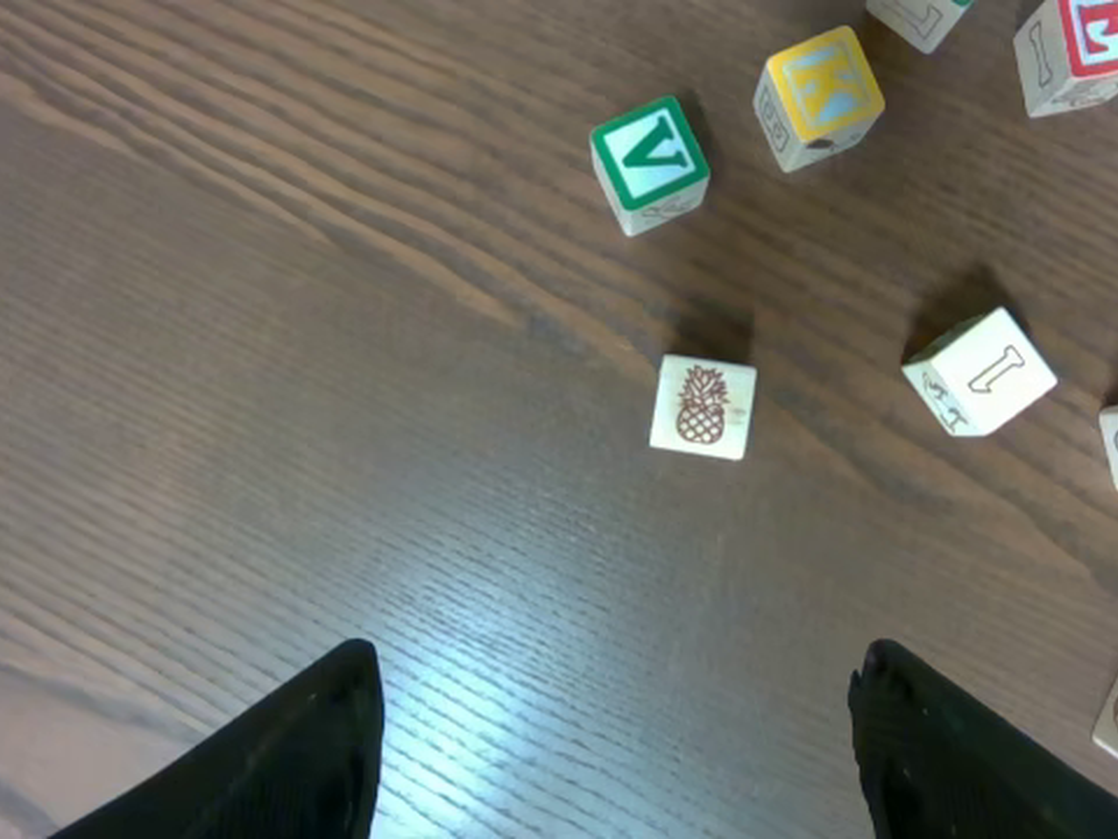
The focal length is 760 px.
Operator: is the yellow block at [821, 71] thinner than 0.04m across
Robot: Yes
Operator: How wide must the gripper open to fit around the pineapple block at [706, 388]? Tell me briefly.
Robot: 0.029m
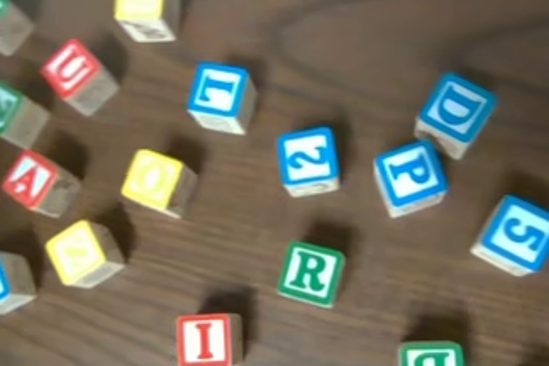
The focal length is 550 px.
Operator: is the cube at [451, 119] thinner than 0.074m across
Robot: Yes
